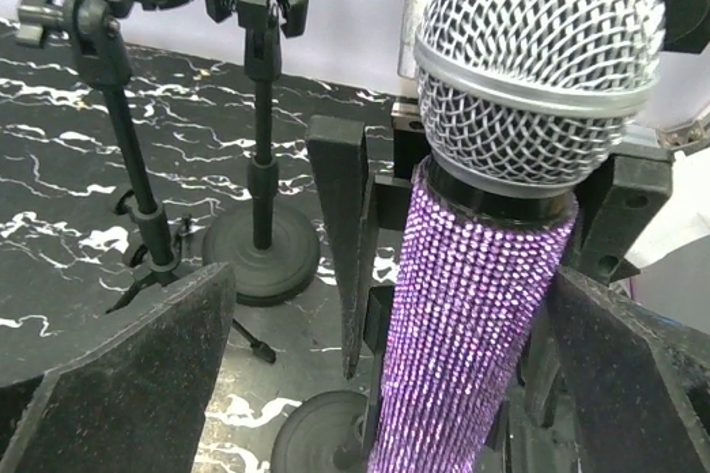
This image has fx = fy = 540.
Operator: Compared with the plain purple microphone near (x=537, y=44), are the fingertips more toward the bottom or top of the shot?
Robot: Bottom
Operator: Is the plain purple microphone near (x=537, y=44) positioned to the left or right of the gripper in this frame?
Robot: Right!
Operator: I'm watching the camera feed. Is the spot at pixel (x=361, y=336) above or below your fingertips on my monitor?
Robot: Below
